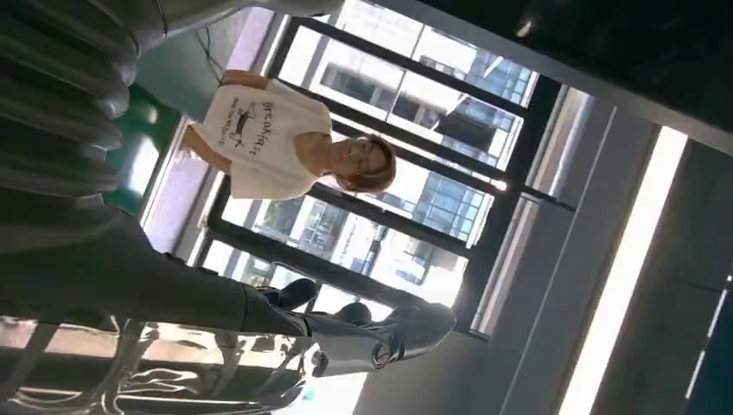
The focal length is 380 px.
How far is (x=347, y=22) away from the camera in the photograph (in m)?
3.04

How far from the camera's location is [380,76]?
303.3 cm

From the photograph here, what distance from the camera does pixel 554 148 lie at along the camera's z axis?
279.1cm

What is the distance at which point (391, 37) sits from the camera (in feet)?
10.01

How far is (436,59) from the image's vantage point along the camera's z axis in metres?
3.05

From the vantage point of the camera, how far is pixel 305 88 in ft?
9.81

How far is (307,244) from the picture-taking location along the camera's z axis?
9.216ft

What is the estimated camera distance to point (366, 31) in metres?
3.04

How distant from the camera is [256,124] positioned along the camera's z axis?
126.5 cm
